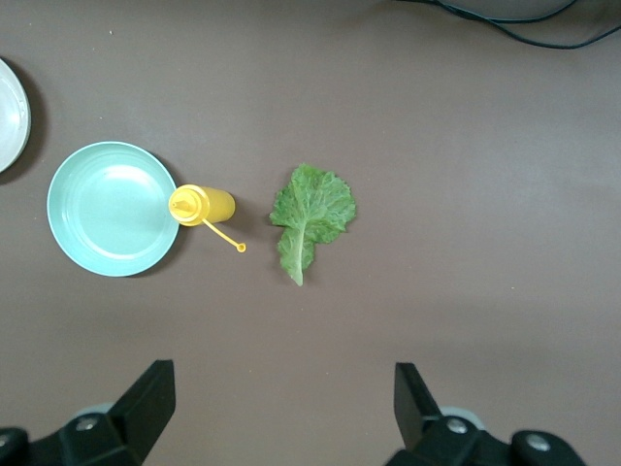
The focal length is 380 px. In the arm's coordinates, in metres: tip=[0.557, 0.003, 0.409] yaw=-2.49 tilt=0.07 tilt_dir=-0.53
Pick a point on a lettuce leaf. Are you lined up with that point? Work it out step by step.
Lettuce leaf: pixel (310, 217)
Where the gripper would land: (310, 260)
Gap right in the image ≈ 0.002 m
Gap up in the image ≈ 0.063 m
Image right, in the arm's axes = (cos(yaw), sin(yaw)) = (cos(-2.49), sin(-2.49)) = (-0.795, -0.606)
Image up, in the arm's axes = (-sin(yaw), cos(yaw)) = (0.606, -0.795)
Move = gap right * image right + gap up * image up = 0.002 * (-0.795, -0.606) + 0.063 * (0.606, -0.795) = (0.037, -0.051) m
Goal = tip + move = (0.557, 0.003) + (0.037, -0.051) = (0.594, -0.048) m
Length of the move = sqrt(0.037^2 + (-0.051)^2) = 0.063 m
Lined up (within 0.02 m)? 0.063 >= 0.02, so no
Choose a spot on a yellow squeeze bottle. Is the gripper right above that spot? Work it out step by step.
Yellow squeeze bottle: pixel (201, 206)
Where the gripper would land: (310, 260)
Gap right in the image ≈ -0.118 m
Gap up in the image ≈ 0.078 m
Image right, in the arm's axes = (cos(yaw), sin(yaw)) = (cos(-2.49), sin(-2.49)) = (-0.795, -0.606)
Image up, in the arm's axes = (-sin(yaw), cos(yaw)) = (0.606, -0.795)
Move = gap right * image right + gap up * image up = -0.118 * (-0.795, -0.606) + 0.078 * (0.606, -0.795) = (0.141, 0.009) m
Goal = tip + move = (0.557, 0.003) + (0.141, 0.009) = (0.698, 0.012) m
Length of the move = sqrt(0.141^2 + 0.009^2) = 0.141 m
Lined up (within 0.02 m)? 0.141 >= 0.02, so no
